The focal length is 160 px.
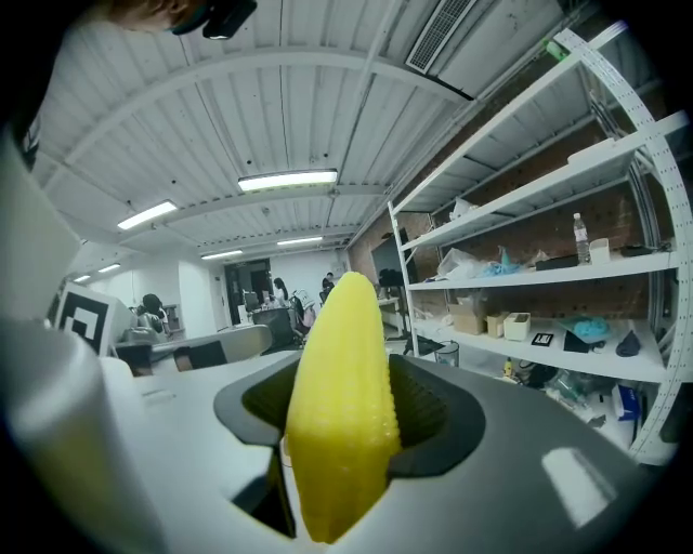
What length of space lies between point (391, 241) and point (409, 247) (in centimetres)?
66.1

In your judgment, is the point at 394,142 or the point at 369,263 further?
the point at 369,263

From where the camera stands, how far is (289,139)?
142.4 centimetres

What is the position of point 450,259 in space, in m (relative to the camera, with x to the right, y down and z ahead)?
(0.787, -0.115, 1.131)

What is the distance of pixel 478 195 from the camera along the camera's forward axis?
115.5 cm

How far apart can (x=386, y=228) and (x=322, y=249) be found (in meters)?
2.79

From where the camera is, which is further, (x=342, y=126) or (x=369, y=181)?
(x=369, y=181)

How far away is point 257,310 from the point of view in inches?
113.23

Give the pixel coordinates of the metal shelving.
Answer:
[562,185]

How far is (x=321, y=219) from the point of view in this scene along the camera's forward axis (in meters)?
3.75

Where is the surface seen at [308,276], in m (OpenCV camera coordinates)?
(-1.305, 0.078, 5.095)

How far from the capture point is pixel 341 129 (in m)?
1.42

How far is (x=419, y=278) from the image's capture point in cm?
227.5

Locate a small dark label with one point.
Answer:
[543, 339]

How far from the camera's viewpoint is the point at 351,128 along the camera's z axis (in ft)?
4.65

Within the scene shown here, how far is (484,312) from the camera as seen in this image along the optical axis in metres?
0.92

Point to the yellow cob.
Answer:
(343, 367)

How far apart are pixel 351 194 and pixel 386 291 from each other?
182.5 centimetres

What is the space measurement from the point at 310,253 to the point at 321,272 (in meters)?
0.71

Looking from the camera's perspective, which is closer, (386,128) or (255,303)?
(386,128)
